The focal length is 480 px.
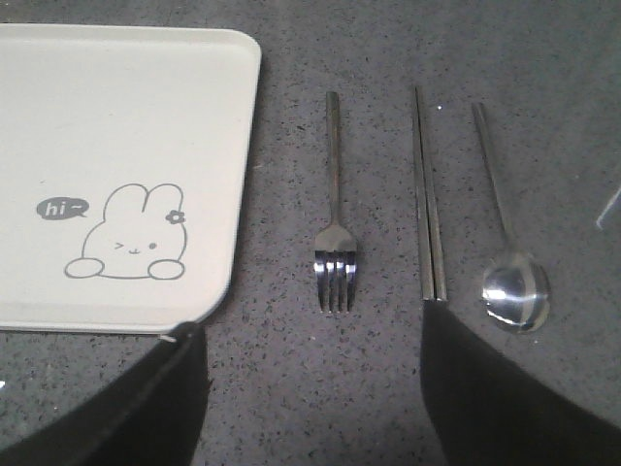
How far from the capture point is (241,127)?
344 mm

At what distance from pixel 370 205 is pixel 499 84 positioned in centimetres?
16.3

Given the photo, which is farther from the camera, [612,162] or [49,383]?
[612,162]

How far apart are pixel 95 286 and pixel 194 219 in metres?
0.067

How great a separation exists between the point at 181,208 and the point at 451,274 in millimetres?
169

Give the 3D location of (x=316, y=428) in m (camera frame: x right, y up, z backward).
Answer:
(0.004, -0.097, -0.227)

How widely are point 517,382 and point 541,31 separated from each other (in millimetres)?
424

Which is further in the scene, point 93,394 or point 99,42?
point 99,42

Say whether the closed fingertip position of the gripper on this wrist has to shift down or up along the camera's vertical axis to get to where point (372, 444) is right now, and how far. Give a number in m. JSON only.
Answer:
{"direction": "down", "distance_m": 0.071}

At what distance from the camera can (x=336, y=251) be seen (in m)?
0.280

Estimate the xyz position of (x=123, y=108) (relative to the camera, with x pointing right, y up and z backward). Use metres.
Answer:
(-0.136, 0.084, -0.356)

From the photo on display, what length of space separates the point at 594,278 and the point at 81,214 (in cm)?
30.6

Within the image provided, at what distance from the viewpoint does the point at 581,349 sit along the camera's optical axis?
25.0 centimetres

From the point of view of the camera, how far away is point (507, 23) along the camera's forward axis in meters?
0.427

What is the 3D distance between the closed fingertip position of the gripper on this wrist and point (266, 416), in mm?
130

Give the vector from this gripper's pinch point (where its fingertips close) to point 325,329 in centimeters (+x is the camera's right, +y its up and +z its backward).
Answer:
(0.7, -2.6, -13.9)

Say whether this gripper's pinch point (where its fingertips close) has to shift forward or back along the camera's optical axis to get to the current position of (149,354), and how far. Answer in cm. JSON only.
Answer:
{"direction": "back", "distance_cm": 2.2}

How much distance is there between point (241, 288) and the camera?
27.0cm

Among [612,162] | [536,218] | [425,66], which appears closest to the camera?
[536,218]

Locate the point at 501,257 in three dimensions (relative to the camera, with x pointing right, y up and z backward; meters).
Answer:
(0.114, -0.021, -0.282)

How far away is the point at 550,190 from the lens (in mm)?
313

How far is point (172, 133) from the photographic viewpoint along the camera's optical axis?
0.341m

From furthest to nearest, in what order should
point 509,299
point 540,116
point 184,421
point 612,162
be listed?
point 540,116, point 612,162, point 509,299, point 184,421

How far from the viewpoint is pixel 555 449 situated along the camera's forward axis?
63 millimetres

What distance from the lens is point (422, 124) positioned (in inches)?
13.78

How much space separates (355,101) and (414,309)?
0.574ft

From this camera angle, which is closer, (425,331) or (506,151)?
(425,331)
